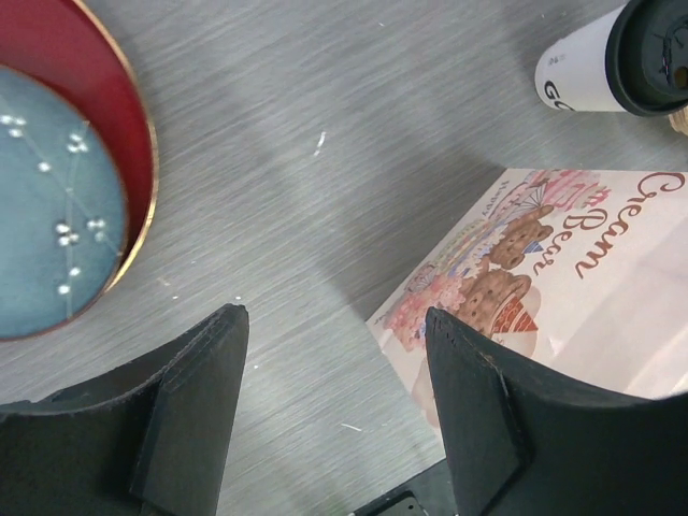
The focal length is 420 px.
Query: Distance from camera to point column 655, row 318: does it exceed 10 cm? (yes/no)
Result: Yes
